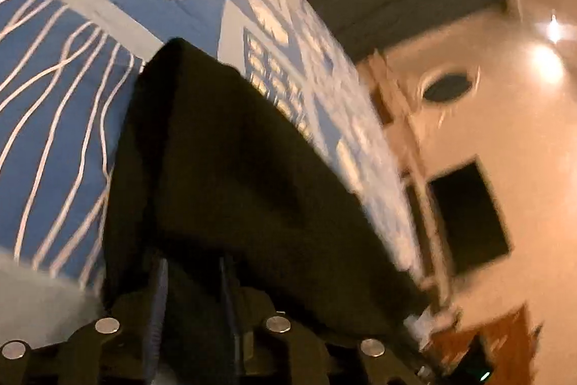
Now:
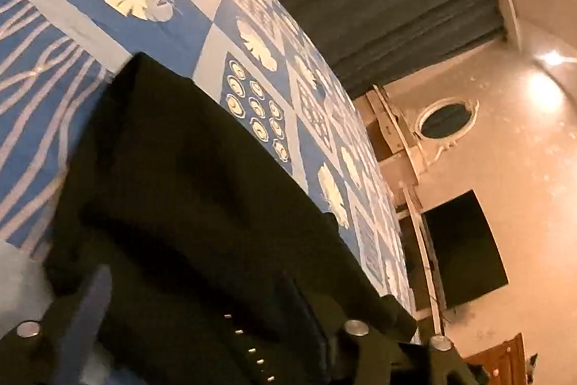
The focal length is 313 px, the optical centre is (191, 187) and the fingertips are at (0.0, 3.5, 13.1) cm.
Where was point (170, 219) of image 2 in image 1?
[226, 224]
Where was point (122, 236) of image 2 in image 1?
[179, 252]
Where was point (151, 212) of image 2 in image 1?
[207, 219]
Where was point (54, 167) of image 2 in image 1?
[97, 178]
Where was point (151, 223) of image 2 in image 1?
[209, 231]
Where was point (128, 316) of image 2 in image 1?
[194, 330]
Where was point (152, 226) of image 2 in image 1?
[211, 235]
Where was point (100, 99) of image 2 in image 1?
[132, 91]
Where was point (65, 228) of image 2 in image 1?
[116, 250]
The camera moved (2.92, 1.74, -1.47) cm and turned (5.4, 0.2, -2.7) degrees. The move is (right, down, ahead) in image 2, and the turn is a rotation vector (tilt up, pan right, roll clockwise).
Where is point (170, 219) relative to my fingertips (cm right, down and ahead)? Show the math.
Same point in image 1: (226, 224)
Lens distortion: small
Corrected for the turn = (226, 224) rotated by (-5.4, -0.2, 2.7) degrees = (223, 256)
Shift in x = 223 − 170 = 53 px
Pixels from centre = 223 − 191 = 32 px
Depth = (focal length × move right − pixels from centre × move ahead) ÷ shift = (313 × 2.92 − 32 × (-1.47)) ÷ 53 = (913.96 − (-47.04)) ÷ 53 = 961 ÷ 53 = 18.1 cm
Right of the camera = (x − centre x) × depth ÷ focal length = (170 − 191) × 18.1 ÷ 313 = -1.2 cm
Down from the camera = (y − centre y) × depth ÷ focal length = (219 − 187) × 18.1 ÷ 313 = 1.9 cm
From the fingertips = (right, down, depth) − fingertips = (-1.2, 1.9, 18.1) − (0.0, 3.5, 13.1) = (-1.2, -1.6, 5.0) cm
Between the fingers? no
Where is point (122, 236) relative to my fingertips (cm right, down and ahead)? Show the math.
Same point in image 1: (179, 252)
Lens distortion: small
Corrected for the turn = (179, 252) rotated by (-5.4, -0.2, 2.7) degrees = (174, 283)
Shift in x = 174 − 122 = 52 px
Pixels from centre = 174 − 191 = -17 px
Depth = (focal length × move right − pixels from centre × move ahead) ÷ shift = (313 × 2.92 − (-17) × (-1.47)) ÷ 52 = (913.96 − 24.99) ÷ 52 = 888.97 ÷ 52 = 17.1 cm
Right of the camera = (x − centre x) × depth ÷ focal length = (122 − 191) × 17.1 ÷ 313 = -3.8 cm
Down from the camera = (y − centre y) × depth ÷ focal length = (236 − 187) × 17.1 ÷ 313 = 2.7 cm
From the fingertips = (right, down, depth) − fingertips = (-3.8, 2.7, 17.1) − (0.0, 3.5, 13.1) = (-3.8, -0.8, 4.0) cm
Between the fingers? no
